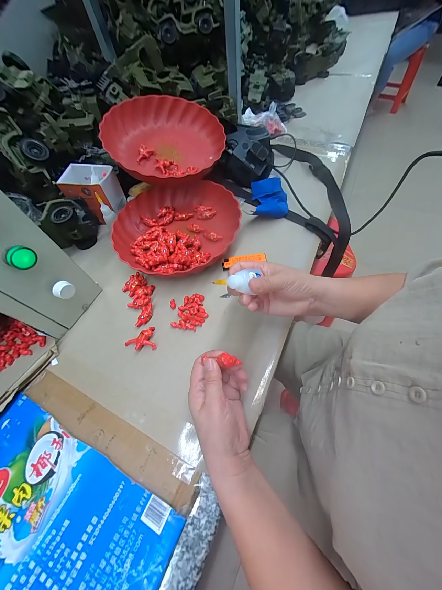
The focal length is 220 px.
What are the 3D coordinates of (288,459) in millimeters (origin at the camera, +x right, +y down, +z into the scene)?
(113, 275, 362)

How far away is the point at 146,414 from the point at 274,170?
569mm

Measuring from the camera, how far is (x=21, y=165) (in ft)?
1.35

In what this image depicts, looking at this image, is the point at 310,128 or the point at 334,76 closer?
the point at 310,128

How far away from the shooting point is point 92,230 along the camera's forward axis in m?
0.44

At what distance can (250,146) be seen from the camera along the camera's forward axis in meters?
0.49

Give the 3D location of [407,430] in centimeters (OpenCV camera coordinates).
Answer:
(14.1, 10.3, 16.4)

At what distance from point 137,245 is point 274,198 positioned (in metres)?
0.31

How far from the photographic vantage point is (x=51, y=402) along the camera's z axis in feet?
1.01

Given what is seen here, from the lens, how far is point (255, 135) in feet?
1.81

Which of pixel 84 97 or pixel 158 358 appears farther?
pixel 84 97

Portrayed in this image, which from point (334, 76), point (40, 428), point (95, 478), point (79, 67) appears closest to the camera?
point (95, 478)

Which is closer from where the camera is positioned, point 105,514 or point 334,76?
point 105,514

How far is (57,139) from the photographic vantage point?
1.542 ft

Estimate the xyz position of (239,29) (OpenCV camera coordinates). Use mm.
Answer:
(52, -767, 624)

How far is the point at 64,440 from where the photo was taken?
27.9cm

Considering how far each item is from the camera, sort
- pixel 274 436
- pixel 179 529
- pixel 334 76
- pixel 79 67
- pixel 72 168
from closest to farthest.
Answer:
1. pixel 179 529
2. pixel 274 436
3. pixel 72 168
4. pixel 79 67
5. pixel 334 76

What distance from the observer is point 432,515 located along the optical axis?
12.9cm

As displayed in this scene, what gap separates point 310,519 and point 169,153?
707 millimetres

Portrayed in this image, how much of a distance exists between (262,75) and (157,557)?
1193 millimetres

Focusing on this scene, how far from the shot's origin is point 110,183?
477 millimetres

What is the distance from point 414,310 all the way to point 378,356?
0.192 ft

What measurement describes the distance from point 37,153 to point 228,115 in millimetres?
501
